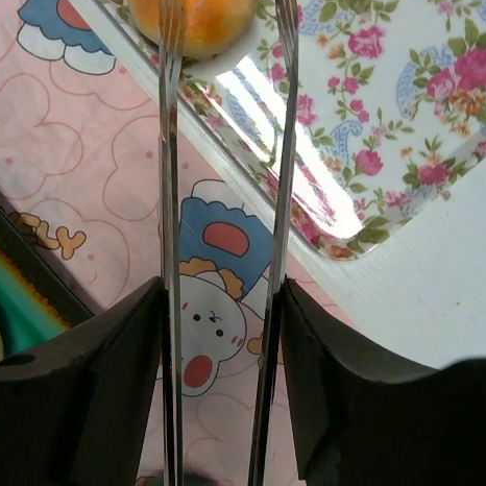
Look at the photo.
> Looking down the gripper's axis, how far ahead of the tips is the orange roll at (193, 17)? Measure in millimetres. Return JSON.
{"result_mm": 128}
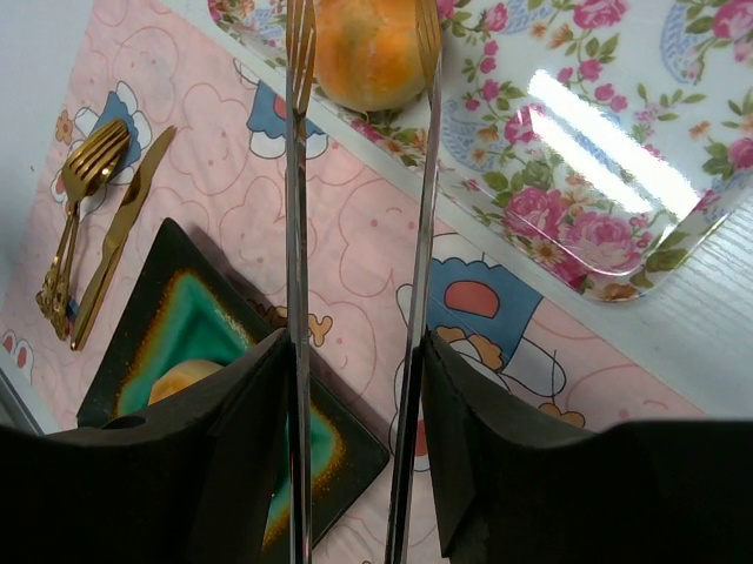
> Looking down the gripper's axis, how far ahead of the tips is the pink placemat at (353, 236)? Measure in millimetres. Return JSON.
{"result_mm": 104}
